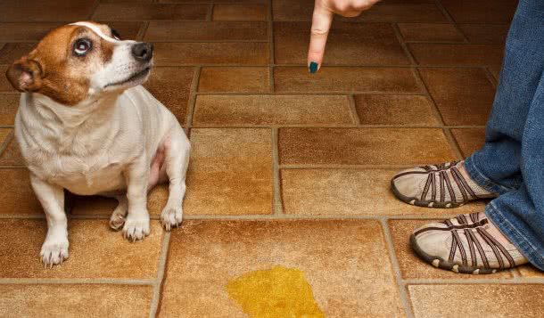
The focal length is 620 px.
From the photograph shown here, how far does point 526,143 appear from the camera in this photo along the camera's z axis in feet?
5.49

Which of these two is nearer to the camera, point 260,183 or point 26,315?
point 26,315

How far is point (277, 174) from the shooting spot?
2.24m

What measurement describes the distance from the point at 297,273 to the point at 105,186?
0.62 meters

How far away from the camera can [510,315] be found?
64.3 inches

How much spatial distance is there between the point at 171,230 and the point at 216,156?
0.48 metres

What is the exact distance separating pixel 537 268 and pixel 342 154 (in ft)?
2.70

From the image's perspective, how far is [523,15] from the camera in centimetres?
169

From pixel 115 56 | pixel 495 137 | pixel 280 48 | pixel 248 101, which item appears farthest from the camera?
pixel 280 48

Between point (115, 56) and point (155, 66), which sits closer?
point (115, 56)

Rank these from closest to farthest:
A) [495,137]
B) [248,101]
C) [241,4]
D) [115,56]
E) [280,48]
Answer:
[115,56]
[495,137]
[248,101]
[280,48]
[241,4]

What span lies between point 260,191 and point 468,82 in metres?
1.35

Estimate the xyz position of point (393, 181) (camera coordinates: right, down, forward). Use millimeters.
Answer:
(417, 76, 2113)

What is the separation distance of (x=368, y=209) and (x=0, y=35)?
2.39 meters

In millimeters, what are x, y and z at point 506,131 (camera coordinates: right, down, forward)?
(696, -82, 1828)

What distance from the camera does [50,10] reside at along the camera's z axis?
3736mm

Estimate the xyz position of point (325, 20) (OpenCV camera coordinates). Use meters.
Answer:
(0.10, -0.26, 1.16)

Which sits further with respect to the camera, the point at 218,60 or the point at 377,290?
the point at 218,60

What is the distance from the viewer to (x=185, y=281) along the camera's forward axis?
1740 mm

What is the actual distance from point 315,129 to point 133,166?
938 mm

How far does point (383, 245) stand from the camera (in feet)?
6.17

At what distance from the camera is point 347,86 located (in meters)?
2.88

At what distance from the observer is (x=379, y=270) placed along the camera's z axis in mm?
1784
